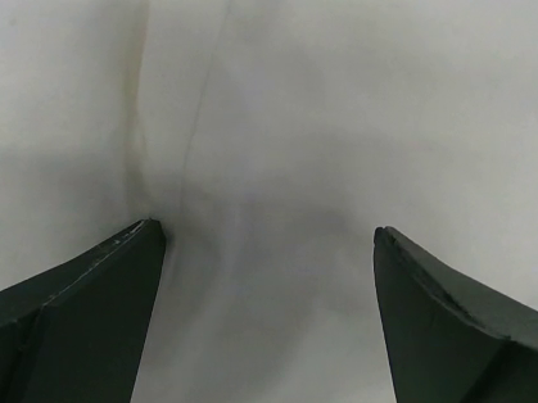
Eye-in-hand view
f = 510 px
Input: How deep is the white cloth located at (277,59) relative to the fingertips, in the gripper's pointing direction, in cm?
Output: 4.3 centimeters.
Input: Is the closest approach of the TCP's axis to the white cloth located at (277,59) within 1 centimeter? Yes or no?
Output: No.
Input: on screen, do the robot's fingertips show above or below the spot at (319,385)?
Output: Above.
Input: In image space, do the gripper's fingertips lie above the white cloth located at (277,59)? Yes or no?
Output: No.
